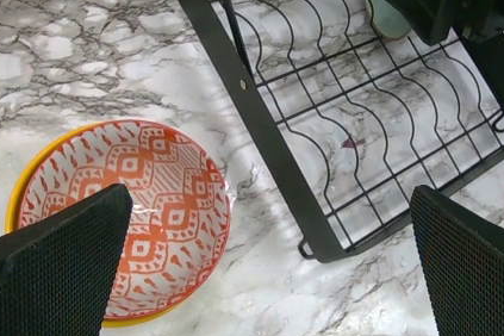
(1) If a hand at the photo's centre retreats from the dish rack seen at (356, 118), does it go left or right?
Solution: left
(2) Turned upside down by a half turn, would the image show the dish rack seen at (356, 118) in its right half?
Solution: no
